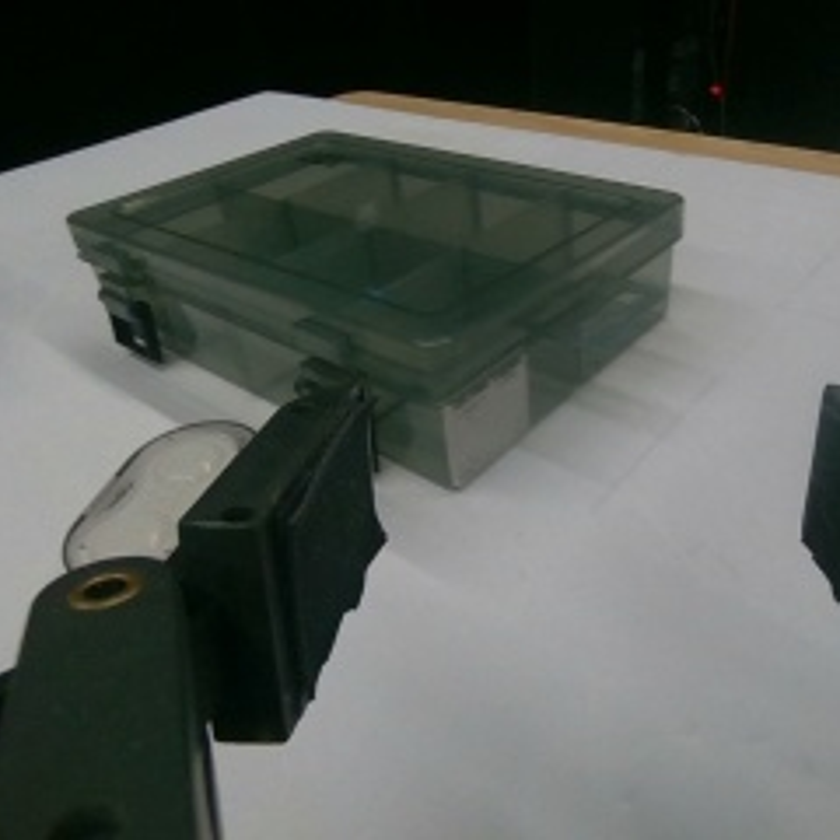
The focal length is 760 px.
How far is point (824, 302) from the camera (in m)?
0.297
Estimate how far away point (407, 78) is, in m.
1.192
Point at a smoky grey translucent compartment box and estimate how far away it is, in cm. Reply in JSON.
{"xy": [446, 274], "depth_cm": 25.2}
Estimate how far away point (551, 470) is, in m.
0.226
